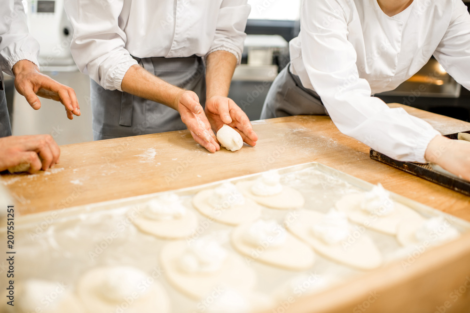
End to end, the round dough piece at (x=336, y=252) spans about 0.17m.
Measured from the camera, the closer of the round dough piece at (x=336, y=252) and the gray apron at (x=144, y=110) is the round dough piece.
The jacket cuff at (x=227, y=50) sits 1.47m from the camera.
